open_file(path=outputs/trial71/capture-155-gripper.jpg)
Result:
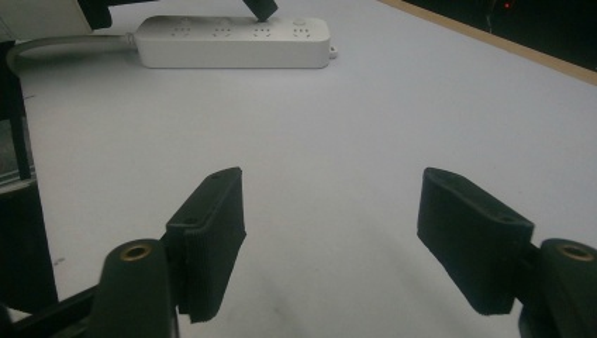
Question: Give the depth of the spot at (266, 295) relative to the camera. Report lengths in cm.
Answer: 15.8 centimetres

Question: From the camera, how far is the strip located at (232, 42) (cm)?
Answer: 31.0 centimetres

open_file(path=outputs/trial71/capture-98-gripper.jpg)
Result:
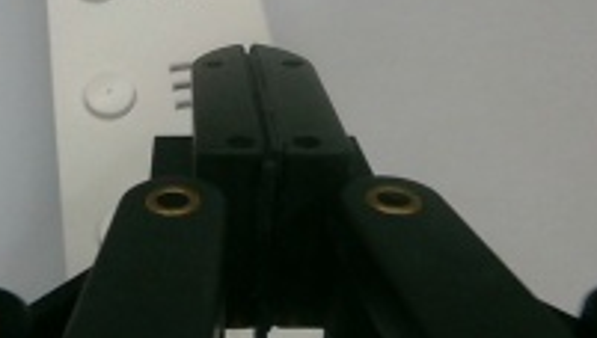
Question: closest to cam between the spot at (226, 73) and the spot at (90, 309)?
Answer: the spot at (90, 309)

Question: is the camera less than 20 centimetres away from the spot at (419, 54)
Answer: nope

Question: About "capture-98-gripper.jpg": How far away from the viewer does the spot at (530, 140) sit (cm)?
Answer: 23.3 centimetres

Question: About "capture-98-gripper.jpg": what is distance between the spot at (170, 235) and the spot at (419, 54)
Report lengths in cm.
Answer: 18.7 centimetres

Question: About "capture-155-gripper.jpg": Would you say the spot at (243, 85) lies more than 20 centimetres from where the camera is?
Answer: yep

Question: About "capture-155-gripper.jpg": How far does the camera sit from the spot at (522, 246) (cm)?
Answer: 7.0 centimetres

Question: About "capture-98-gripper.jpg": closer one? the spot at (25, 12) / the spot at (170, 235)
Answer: the spot at (170, 235)

